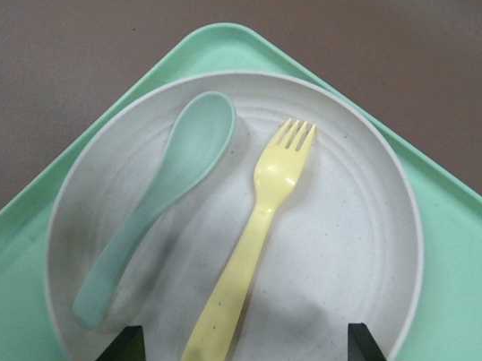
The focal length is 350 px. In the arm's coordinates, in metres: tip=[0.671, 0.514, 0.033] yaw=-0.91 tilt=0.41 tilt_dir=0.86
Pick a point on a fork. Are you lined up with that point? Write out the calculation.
Fork: at (251, 252)
Spot straight below the gripper: (253, 331)
Error right in the image ≈ 0.000 m
Error up in the image ≈ 0.042 m
Image right, in the arm's axes = (cos(yaw), sin(yaw)) = (cos(-0.91), sin(-0.91)) = (0.614, -0.790)
Image up, in the arm's axes = (-sin(yaw), cos(yaw)) = (0.790, 0.614)
Move = error right × image right + error up × image up = 0.000 × (0.614, -0.790) + 0.042 × (0.790, 0.614) = (0.033, 0.026) m
New position = tip + move = (0.671, 0.514) + (0.033, 0.026) = (0.704, 0.540) m
Length of the move = √(0.033² + 0.026²) = 0.042 m
Lined up (within 0.02 m)? 0.042 ≥ 0.02, so no
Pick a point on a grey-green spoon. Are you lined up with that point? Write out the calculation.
Grey-green spoon: at (156, 208)
Spot straight below the gripper: (253, 331)
Error right in the image ≈ -0.050 m
Error up in the image ≈ 0.064 m
Image right, in the arm's axes = (cos(yaw), sin(yaw)) = (cos(-0.91), sin(-0.91)) = (0.614, -0.790)
Image up, in the arm's axes = (-sin(yaw), cos(yaw)) = (0.790, 0.614)
Move = error right × image right + error up × image up = -0.050 × (0.614, -0.790) + 0.064 × (0.790, 0.614) = (0.020, 0.079) m
New position = tip + move = (0.671, 0.514) + (0.020, 0.079) = (0.691, 0.593) m
Length of the move = √(0.020² + 0.079²) = 0.081 m
Lined up (within 0.02 m)? 0.081 ≥ 0.02, so no
